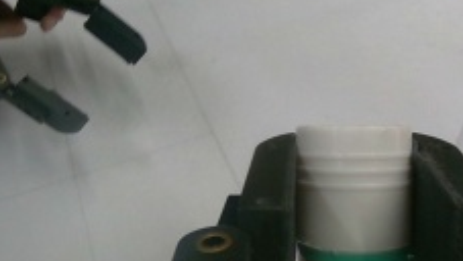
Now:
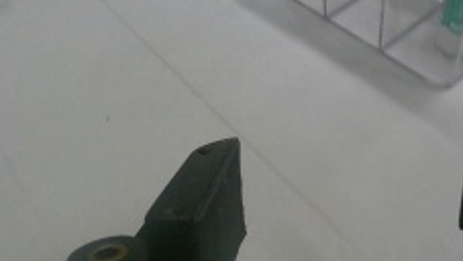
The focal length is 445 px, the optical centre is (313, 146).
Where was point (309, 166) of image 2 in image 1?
out of view
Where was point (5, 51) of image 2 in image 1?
[136, 225]
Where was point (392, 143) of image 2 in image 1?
out of view
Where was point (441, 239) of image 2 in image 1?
out of view
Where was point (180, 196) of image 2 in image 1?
on the gripper
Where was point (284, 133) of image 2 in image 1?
out of view
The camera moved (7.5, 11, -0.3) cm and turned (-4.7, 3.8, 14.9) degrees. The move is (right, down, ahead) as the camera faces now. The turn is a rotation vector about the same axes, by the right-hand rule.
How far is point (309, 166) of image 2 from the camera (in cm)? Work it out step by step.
In image 1: out of view, so can't triangulate
Depth by eye ≈ 20.3 cm
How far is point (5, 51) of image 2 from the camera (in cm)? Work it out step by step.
In image 1: (136, 225)
Lens distortion: small
With the camera's turn undone = (136, 225) rotated by (4.7, -3.8, -14.9) degrees = (126, 237)
Disparity in y = 237 − 51 = 186 px
Pixels from centre = 237 − 146 = 91 px
Depth = (focal length × move down − pixels from centre × move ahead) / disparity = (445 × 11 − 91 × (-0.3)) / 186 = (4895 − (-27.3)) / 186 = 4922.3 / 186 = 26.5 cm
